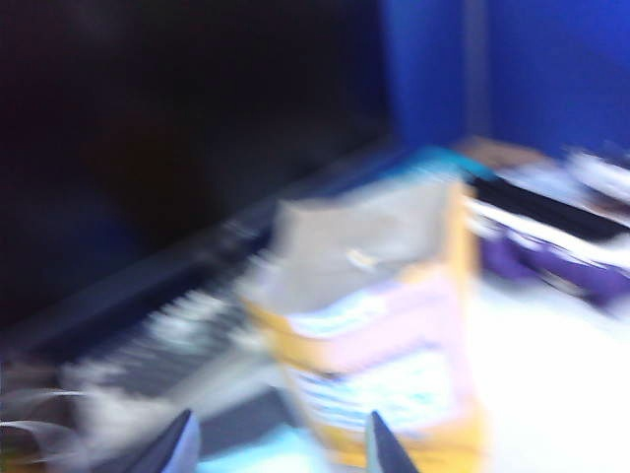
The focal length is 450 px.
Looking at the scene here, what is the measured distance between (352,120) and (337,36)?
0.367 ft

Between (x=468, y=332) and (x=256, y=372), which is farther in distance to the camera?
(x=256, y=372)

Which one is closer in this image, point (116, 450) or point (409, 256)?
point (409, 256)

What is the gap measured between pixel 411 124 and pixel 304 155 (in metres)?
0.368

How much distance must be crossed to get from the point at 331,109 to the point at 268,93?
0.100 metres

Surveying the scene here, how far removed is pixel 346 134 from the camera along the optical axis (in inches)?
25.10

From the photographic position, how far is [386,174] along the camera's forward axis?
890 mm

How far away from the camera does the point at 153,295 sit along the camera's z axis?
0.681 meters

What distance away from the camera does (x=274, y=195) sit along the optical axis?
1.955 ft

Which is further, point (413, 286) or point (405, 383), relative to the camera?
point (405, 383)

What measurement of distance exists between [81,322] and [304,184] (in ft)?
1.045

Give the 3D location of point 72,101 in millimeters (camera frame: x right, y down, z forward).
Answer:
(-238, -128, 425)

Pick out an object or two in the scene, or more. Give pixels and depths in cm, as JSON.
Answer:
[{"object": "bag", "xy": [379, 326], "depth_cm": 30.3}]

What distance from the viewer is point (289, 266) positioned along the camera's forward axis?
0.353m

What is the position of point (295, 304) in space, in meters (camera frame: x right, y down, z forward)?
(-0.020, 0.048, 0.325)

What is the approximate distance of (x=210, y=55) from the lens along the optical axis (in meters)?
0.489

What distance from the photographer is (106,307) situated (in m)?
0.506

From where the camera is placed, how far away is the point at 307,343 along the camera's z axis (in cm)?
30.6
